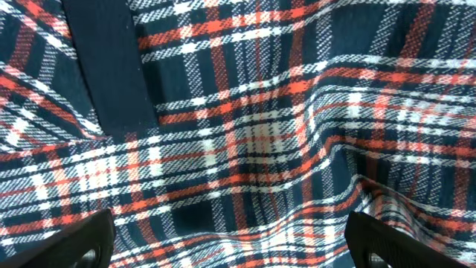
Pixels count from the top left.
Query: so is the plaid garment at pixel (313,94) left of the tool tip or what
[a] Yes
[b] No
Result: b
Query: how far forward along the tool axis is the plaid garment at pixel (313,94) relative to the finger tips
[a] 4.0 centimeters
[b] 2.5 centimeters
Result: a
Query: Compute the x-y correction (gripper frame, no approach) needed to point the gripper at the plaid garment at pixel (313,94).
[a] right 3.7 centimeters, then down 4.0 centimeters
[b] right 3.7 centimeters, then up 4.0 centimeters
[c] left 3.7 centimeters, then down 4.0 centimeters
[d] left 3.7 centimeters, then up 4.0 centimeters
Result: b
